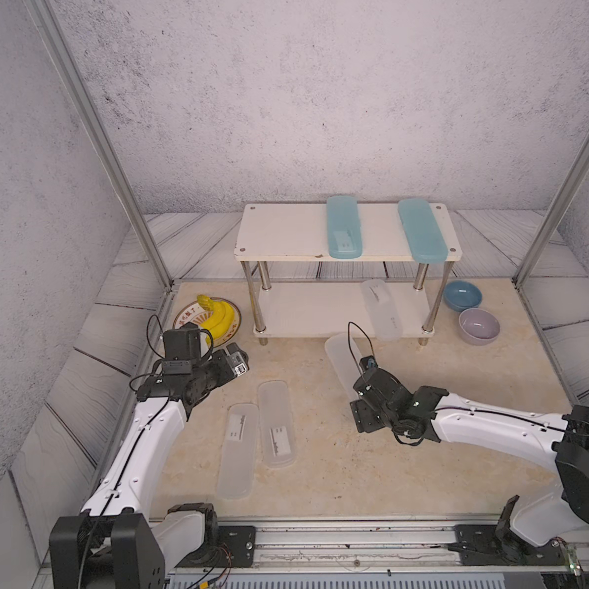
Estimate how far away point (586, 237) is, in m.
0.97
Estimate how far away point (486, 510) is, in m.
0.80
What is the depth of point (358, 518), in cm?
79.8
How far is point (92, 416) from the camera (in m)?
0.88
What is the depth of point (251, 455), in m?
0.87
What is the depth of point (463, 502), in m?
0.81
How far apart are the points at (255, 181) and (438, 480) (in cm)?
87.0
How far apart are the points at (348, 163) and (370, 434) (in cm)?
68.8
